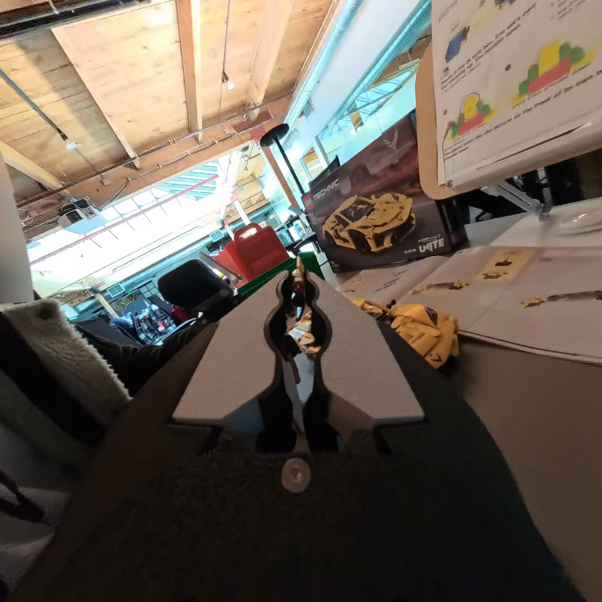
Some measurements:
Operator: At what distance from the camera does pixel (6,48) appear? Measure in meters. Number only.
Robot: 2.26
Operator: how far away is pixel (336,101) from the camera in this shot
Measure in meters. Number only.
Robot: 4.69
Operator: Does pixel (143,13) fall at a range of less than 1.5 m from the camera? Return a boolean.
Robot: false
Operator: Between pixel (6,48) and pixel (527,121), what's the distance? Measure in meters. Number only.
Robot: 4.05
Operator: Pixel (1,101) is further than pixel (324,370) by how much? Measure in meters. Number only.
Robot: 2.57
